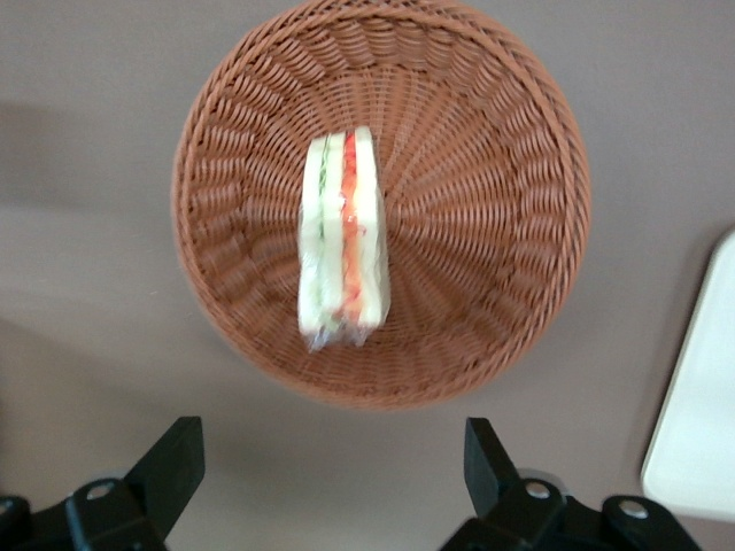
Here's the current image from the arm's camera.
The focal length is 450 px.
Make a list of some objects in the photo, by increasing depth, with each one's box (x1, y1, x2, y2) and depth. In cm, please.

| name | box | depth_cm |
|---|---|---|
| wrapped sandwich | [299, 126, 390, 350] | 26.3 |
| brown wicker basket | [172, 0, 590, 409] | 33.6 |
| white plastic tray | [642, 232, 735, 521] | 39.9 |

